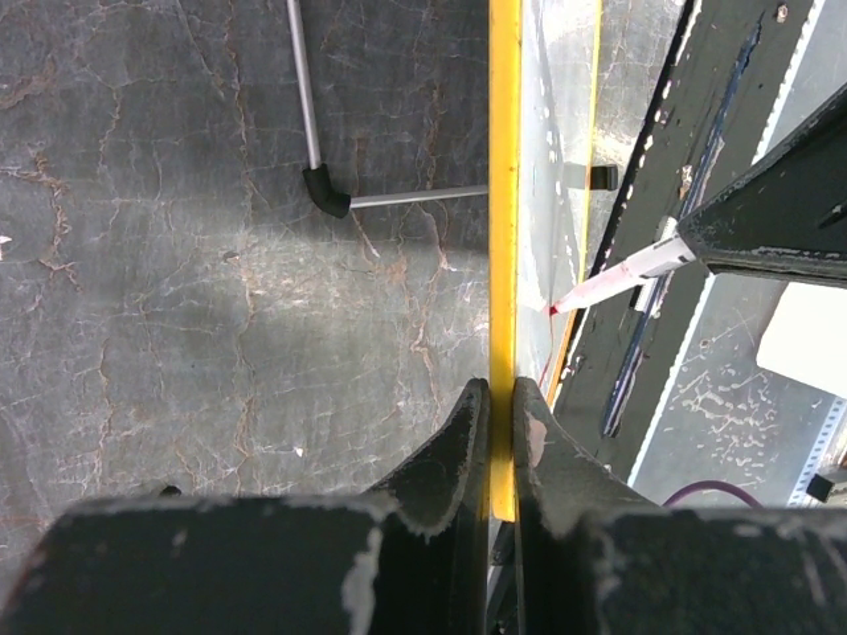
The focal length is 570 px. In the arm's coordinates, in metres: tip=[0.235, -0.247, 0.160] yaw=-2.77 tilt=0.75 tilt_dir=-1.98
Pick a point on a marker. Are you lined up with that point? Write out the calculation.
Marker: pixel (621, 275)
Going straight down, the gripper lands at: (325, 260)
Error right in the picture ≈ 0.055 m
Error up in the picture ≈ 0.018 m (measured in the arm's xy plane; from this camera angle, the point appears below the landing spot)
Picture right, in the arm's axes = (cos(yaw), sin(yaw)) = (cos(-2.77), sin(-2.77)) = (-0.932, -0.363)
Picture up, in the arm's axes = (-sin(yaw), cos(yaw)) = (0.363, -0.932)
Move = error right × picture right + error up × picture up = 0.055 × (-0.932, -0.363) + 0.018 × (0.363, -0.932) = (-0.045, -0.037) m
Goal = tip + move = (0.235, -0.247) + (-0.045, -0.037) = (0.190, -0.284) m
Length of the move = √((-0.045)² + (-0.037)²) = 0.058 m
Lined up (within 0.02 m)? 0.058 ≥ 0.02, so no
